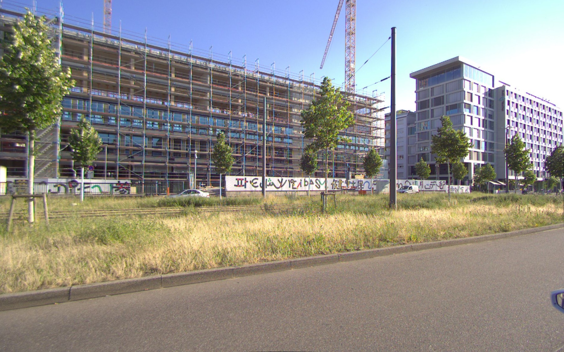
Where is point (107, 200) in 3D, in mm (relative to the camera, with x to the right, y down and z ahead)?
(-10969, 1334, 17943)

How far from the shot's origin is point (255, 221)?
9.26 m

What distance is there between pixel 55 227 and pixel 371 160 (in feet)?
110

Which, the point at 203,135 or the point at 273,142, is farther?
the point at 273,142

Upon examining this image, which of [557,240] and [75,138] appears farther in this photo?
[75,138]

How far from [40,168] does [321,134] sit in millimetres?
38492

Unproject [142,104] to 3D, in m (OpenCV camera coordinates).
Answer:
(-19.76, -9.94, 40.38)

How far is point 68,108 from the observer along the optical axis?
3634cm

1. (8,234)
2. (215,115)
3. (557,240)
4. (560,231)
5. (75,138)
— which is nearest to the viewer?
(8,234)

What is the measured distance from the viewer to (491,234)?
7931 millimetres

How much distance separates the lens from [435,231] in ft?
24.3

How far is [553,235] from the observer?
8127 mm

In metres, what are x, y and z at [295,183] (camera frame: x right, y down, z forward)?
(1.75, 0.81, 46.62)

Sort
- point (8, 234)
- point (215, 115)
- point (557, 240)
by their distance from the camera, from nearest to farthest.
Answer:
point (8, 234) → point (557, 240) → point (215, 115)

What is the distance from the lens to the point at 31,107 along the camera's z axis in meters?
7.31

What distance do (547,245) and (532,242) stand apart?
1.01 ft

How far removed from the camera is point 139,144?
1547 inches

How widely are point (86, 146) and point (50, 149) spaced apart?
21.8 meters

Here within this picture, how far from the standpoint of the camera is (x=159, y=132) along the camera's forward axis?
41.2 m

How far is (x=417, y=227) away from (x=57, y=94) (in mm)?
10190

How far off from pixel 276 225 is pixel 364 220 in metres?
3.05

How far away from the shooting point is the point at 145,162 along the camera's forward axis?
41175mm

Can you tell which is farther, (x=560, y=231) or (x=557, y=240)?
(x=560, y=231)
